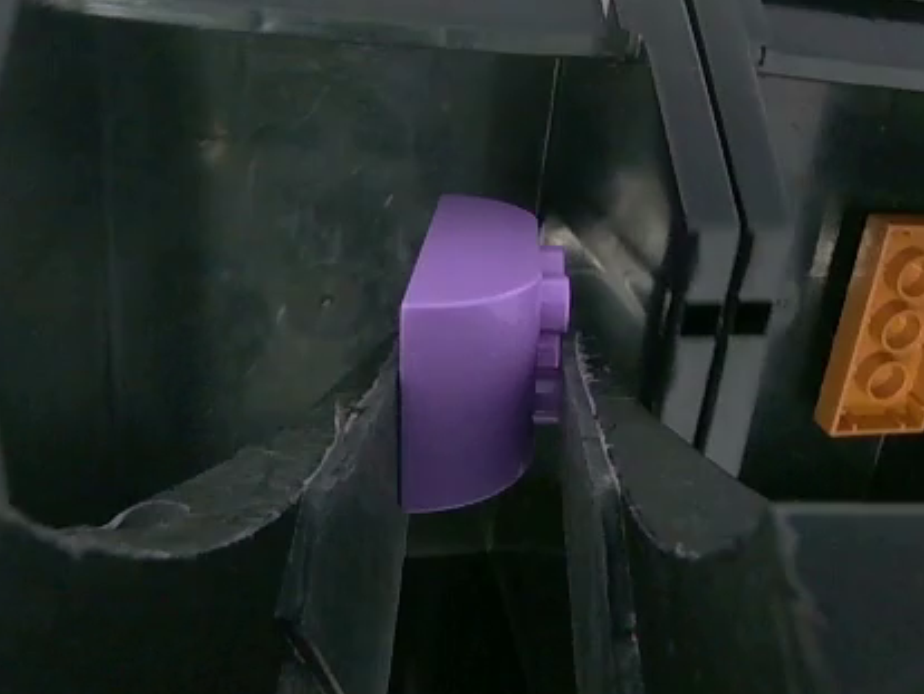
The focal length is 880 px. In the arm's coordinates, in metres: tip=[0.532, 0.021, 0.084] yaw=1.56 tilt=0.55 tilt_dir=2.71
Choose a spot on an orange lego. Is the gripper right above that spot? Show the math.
Orange lego: at (913, 273)
Going straight down, the gripper lands at: (486, 349)
Gap right in the image ≈ 0.131 m
Gap up in the image ≈ -0.025 m (measured parallel to the ground, though from here the point appears above the landing spot)
Image right, in the arm's axes = (cos(yaw), sin(yaw)) = (cos(1.56), sin(1.56)) = (0.011, 1.000)
Image up, in the arm's axes = (-sin(yaw), cos(yaw)) = (-1.000, 0.011)
Move = gap right × image right + gap up × image up = 0.131 × (0.011, 1.000) + (-0.025) × (-1.000, 0.011) = (0.026, 0.131) m
Goal = tip + move = (0.532, 0.021) + (0.026, 0.131) = (0.558, 0.152) m
Distance to move = √(0.026² + 0.131²) = 0.134 m
Lined up (within 0.02 m)? 0.134 ≥ 0.02, so no
